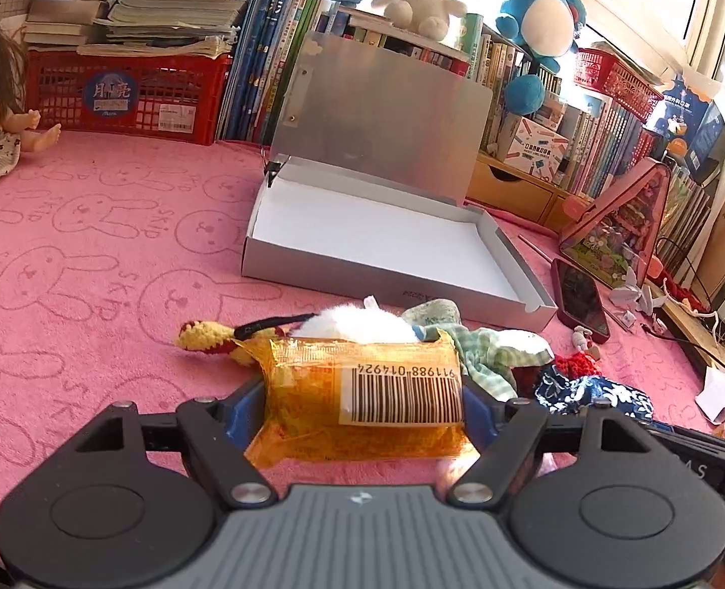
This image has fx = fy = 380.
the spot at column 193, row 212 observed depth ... 34 centimeters.
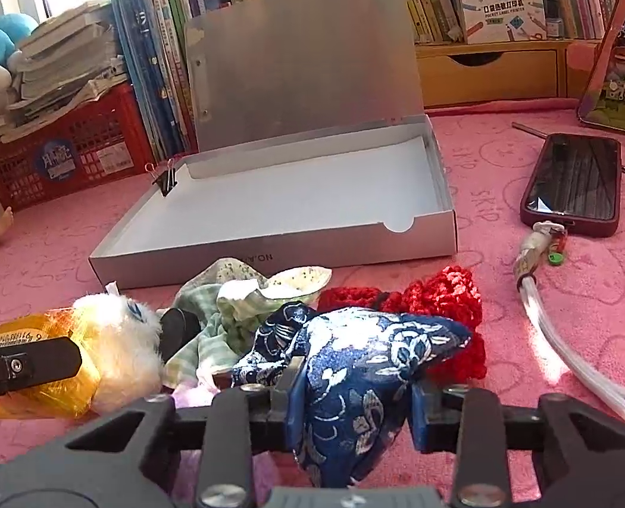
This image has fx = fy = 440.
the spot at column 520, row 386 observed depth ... 20 centimeters.
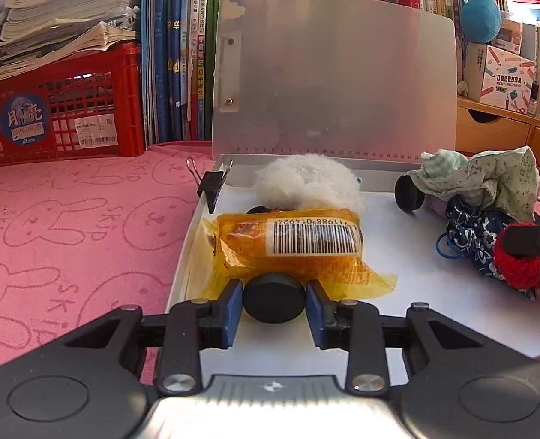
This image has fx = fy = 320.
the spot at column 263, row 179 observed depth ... 25 centimeters.
